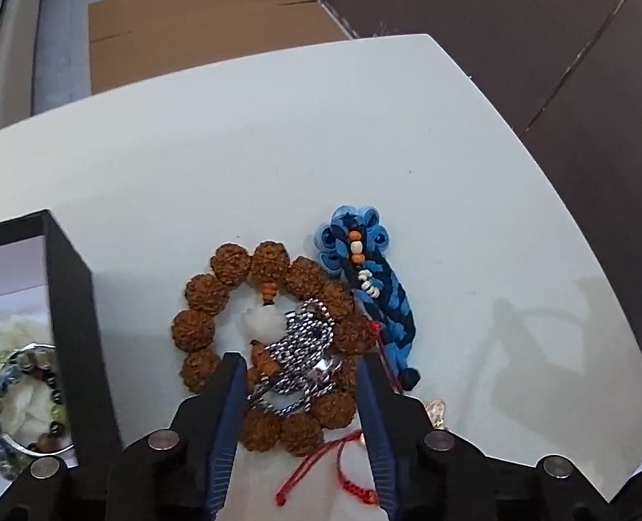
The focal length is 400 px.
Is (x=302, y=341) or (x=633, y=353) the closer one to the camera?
(x=302, y=341)

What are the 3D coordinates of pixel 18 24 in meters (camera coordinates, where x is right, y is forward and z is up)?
(-0.608, 0.540, 0.487)

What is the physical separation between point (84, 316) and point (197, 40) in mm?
980

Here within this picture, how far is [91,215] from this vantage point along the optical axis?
0.186m

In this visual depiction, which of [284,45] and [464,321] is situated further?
[284,45]

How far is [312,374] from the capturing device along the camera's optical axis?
165 millimetres

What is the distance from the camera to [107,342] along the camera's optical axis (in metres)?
0.163

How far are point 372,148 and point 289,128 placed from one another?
0.051 m

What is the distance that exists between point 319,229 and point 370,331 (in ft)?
0.173

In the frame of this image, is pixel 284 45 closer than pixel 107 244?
No

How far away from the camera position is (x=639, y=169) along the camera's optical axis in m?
0.445

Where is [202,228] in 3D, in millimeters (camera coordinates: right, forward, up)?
(-59, 196, 16)

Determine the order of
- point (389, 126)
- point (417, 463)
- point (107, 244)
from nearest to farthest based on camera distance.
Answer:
point (417, 463) < point (107, 244) < point (389, 126)

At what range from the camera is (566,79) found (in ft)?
1.678

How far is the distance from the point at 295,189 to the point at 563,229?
18.2 cm

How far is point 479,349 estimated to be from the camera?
196mm

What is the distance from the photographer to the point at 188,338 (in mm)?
162

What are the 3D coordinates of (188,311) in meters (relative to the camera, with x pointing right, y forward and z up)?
(-0.057, 0.166, -0.022)

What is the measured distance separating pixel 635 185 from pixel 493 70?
0.334 meters

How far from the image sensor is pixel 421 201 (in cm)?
22.7

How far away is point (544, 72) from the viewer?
54.0 centimetres

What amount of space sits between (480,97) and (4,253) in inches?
12.63

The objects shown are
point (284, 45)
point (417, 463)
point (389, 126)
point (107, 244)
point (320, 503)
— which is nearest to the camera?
point (417, 463)
